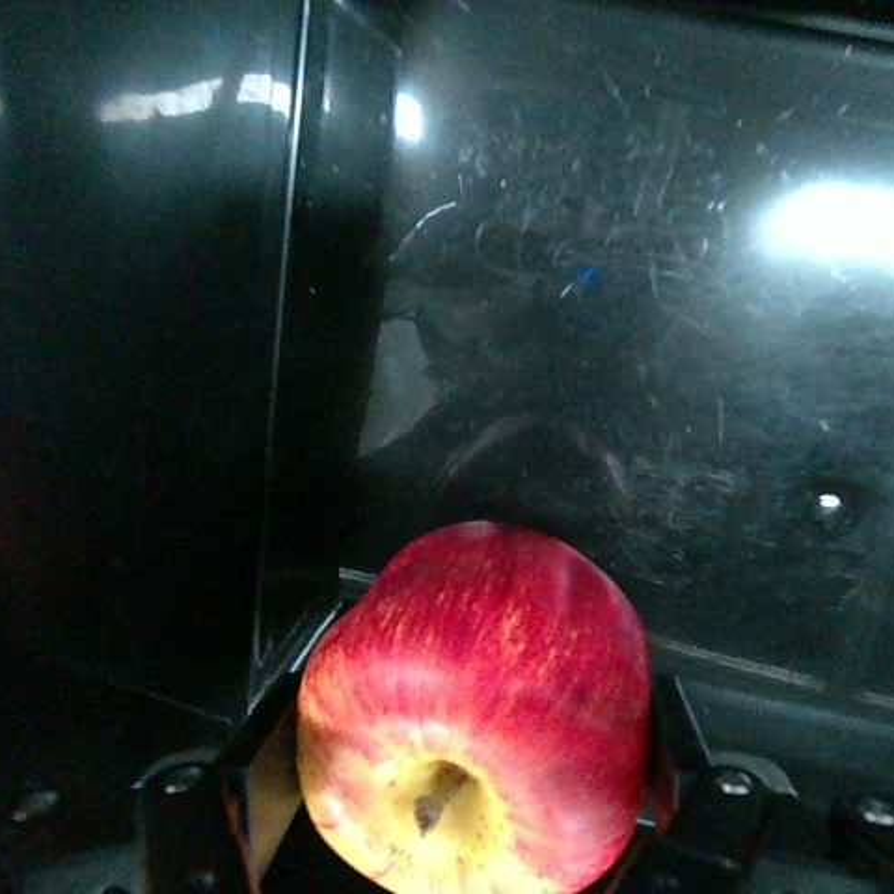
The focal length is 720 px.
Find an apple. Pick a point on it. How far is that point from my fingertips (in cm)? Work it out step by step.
Where the fingertips would meet: pixel (478, 727), depth ≈ 16.4 cm
Apple: pixel (475, 717), depth ≈ 12.1 cm
Ahead = object depth − fingertip depth = 12.1 − 16.4 = -4.3 cm
Right of the fingertips ≈ 0.2 cm
Down from the fingertips ≈ -1.8 cm
Straight-line distance = √(ahead² + right² + down²) = √((-4.3)² + 0.2² + (-1.8)²) = 4.7 cm
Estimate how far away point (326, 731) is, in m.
0.130
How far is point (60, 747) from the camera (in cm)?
14.1
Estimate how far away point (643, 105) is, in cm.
16.3
